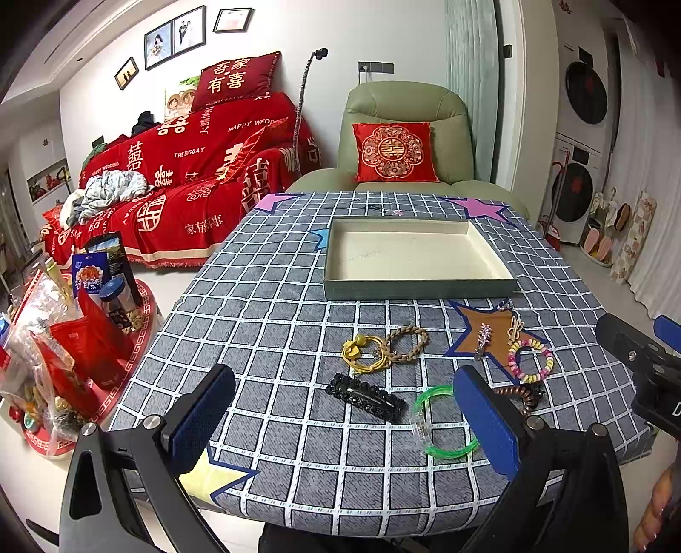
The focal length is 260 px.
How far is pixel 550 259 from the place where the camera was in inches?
17.51

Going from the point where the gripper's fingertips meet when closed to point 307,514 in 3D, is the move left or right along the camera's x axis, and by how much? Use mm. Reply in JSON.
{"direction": "left", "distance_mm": 29}

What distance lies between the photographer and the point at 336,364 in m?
0.281

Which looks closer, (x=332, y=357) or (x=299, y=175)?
(x=332, y=357)

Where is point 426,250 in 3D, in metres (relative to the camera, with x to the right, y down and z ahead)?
(0.150, -0.073, 0.453)

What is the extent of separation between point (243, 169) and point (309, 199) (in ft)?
2.355

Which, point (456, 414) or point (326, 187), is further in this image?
point (326, 187)

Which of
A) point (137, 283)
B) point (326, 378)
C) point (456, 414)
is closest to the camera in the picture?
point (456, 414)

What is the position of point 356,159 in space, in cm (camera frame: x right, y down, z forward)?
(7.0, -69.1, 125.5)

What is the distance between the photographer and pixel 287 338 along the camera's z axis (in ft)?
1.022

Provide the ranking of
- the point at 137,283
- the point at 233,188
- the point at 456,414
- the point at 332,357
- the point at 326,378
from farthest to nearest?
the point at 233,188, the point at 137,283, the point at 332,357, the point at 326,378, the point at 456,414

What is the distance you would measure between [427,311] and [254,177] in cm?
102.7

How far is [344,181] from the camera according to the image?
109.1 centimetres

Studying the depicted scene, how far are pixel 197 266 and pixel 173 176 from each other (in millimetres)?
817

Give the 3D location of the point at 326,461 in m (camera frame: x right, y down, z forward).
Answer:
(-0.015, 0.150, 0.196)

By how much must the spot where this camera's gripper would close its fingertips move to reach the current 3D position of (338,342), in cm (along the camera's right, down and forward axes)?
(-0.6, 2.6, 17.5)

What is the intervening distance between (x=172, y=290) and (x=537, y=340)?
5.255ft

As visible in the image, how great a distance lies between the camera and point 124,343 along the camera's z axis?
51.2 centimetres

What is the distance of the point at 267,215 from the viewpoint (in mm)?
611

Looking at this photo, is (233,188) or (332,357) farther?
(233,188)

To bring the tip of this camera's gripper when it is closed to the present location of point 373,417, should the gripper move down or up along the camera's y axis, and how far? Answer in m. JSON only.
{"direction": "down", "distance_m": 0.086}

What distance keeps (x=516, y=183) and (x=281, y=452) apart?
1573mm

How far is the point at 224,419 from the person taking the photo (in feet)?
0.736

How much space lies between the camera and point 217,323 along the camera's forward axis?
0.331m

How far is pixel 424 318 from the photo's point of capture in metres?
0.325

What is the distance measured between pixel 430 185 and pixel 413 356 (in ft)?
3.447

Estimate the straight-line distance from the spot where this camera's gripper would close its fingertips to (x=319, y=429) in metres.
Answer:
0.132
